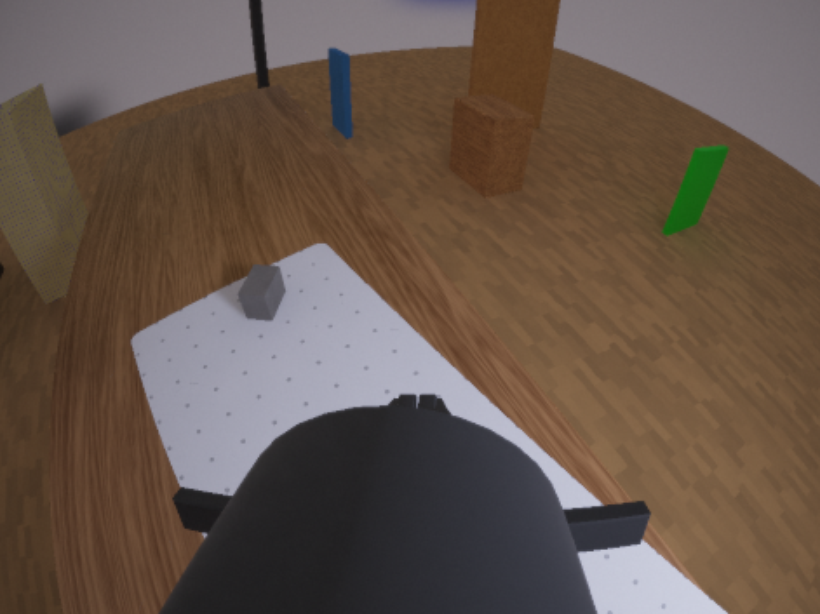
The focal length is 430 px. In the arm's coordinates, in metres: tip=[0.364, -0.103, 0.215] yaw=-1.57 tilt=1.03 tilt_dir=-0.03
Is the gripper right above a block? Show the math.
Block: at (262, 293)
Spot straight below the gripper: (417, 539)
Error right in the image ≈ -0.175 m
Error up in the image ≈ 0.223 m
Image right, in the arm's axes = (cos(yaw), sin(yaw)) = (cos(-1.57), sin(-1.57)) = (0.001, -1.000)
Image up, in the arm's axes = (-sin(yaw), cos(yaw)) = (1.000, 0.001)
Move = error right × image right + error up × image up = -0.175 × (0.001, -1.000) + 0.223 × (1.000, 0.001) = (0.223, 0.175) m
Goal = tip + move = (0.364, -0.103) + (0.223, 0.175) = (0.587, 0.072) m
Distance to move = √(0.223² + 0.175²) = 0.283 m
Lined up (within 0.02 m)? 0.283 ≥ 0.02, so no
